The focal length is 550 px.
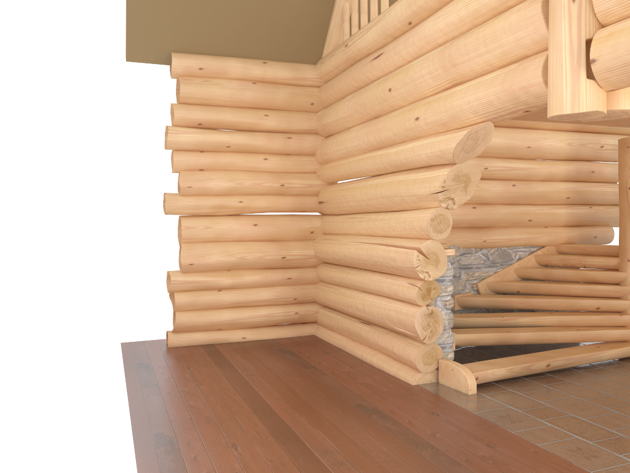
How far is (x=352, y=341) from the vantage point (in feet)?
25.4

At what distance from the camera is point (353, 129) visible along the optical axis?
763 centimetres

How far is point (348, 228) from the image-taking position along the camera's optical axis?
26.1 feet

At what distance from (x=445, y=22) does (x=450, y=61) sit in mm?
471

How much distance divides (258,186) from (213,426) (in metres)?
4.35

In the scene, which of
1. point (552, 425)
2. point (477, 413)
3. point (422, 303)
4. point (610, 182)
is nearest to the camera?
point (552, 425)

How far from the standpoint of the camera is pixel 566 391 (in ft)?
19.1

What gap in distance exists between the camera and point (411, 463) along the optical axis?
413cm

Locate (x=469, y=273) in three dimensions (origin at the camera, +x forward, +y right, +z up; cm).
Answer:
(790, 224, -53)

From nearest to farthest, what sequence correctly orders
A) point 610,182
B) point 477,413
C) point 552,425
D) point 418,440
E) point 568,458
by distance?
point 568,458, point 418,440, point 552,425, point 477,413, point 610,182

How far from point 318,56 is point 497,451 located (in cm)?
656

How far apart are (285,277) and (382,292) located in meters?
2.32

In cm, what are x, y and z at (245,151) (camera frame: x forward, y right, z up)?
(850, -108, 132)

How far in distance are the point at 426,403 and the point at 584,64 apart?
3401 mm

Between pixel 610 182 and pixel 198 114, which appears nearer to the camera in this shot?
pixel 198 114

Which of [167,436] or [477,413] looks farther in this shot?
[477,413]

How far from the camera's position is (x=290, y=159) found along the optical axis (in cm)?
874

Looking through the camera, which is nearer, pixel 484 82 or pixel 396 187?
pixel 484 82

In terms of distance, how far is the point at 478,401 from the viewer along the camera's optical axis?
18.1 feet

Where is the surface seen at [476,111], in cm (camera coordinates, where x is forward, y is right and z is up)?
(507, 150, 116)

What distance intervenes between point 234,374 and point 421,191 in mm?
3132

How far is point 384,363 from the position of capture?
6.73 metres

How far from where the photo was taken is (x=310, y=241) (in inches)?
353
